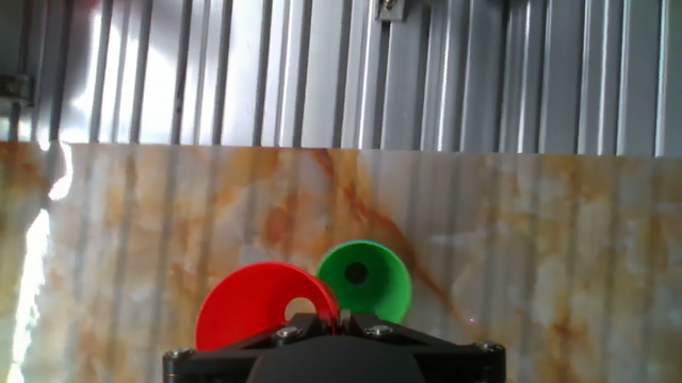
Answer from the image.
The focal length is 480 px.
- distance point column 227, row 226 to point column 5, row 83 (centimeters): 24.7
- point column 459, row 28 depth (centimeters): 48.4
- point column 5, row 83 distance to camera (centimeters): 45.6
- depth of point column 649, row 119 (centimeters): 48.0
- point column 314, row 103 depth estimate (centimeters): 47.9
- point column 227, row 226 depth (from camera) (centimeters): 47.1
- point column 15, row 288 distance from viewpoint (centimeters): 46.5
